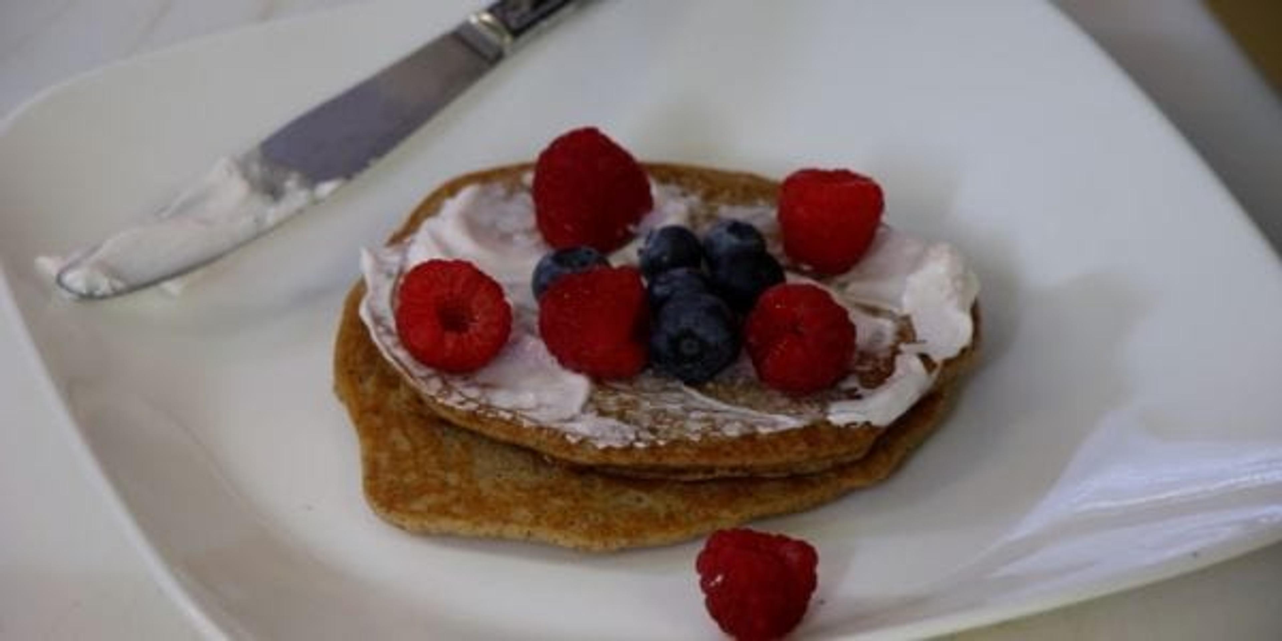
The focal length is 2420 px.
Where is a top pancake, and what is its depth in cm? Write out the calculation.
Pixel: (655, 395)
Edges: (389, 241), (891, 426)
Apparent span = √((891 − 389)² + (426 − 241)²) = 535 px
Real span ≈ 9.0 cm
Distance = focal length × real span / apparent span = 2420 × 9.0 / 535 = 40.7 cm
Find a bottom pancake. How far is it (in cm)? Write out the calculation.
Pixel: (545, 490)
Edges: (360, 449), (889, 474)
Apparent span = √((889 − 360)² + (474 − 449)²) = 530 px
Real span ≈ 8.9 cm
Distance = focal length × real span / apparent span = 2420 × 8.9 / 530 = 40.6 cm
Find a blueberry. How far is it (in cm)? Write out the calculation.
Pixel: (694, 337)
Edges: (654, 364), (732, 312)
Apparent span = √((732 − 654)² + (364 − 312)²) = 94 px
Real span ≈ 1.6 cm
Distance = focal length × real span / apparent span = 2420 × 1.6 / 94 = 41.2 cm
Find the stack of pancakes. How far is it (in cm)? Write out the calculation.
Pixel: (591, 477)
Edges: (360, 436), (940, 421)
Apparent span = √((940 − 360)² + (436 − 421)²) = 580 px
Real span ≈ 9.8 cm
Distance = focal length × real span / apparent span = 2420 × 9.8 / 580 = 40.9 cm
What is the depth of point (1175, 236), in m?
0.430
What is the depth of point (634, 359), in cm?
41.5
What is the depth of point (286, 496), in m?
0.413
